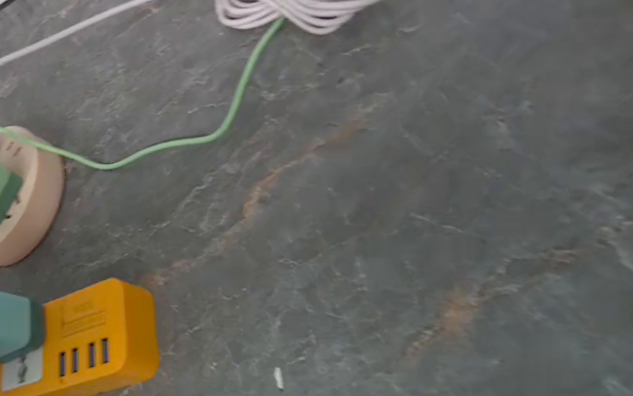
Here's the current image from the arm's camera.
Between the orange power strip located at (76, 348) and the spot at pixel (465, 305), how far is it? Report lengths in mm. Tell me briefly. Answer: It comes to 196 mm.
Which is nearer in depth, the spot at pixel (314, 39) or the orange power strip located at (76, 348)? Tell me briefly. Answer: The orange power strip located at (76, 348) is in front.
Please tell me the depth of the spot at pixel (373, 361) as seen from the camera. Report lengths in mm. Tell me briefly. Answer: 251 mm.
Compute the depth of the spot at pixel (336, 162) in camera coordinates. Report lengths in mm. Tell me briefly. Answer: It's 287 mm away.
